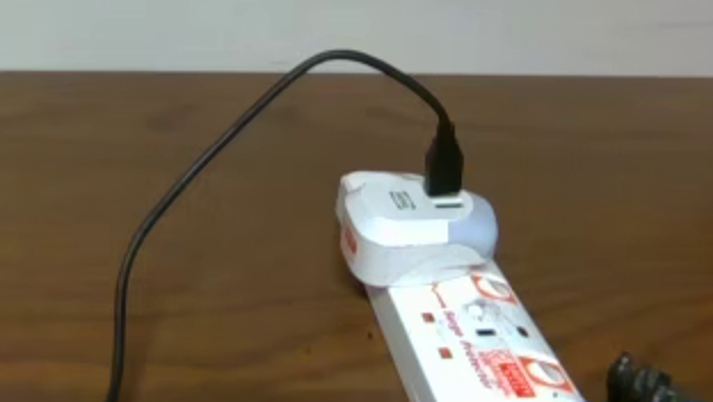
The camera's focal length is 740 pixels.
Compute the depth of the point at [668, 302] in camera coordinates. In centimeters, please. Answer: 43cm.
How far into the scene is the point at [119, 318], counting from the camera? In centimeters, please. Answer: 34cm.
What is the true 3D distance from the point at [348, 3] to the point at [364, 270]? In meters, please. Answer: 0.32m.
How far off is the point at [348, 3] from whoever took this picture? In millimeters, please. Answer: 614mm.
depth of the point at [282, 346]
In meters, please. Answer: 0.35m.
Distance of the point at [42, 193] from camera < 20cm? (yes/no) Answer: No.
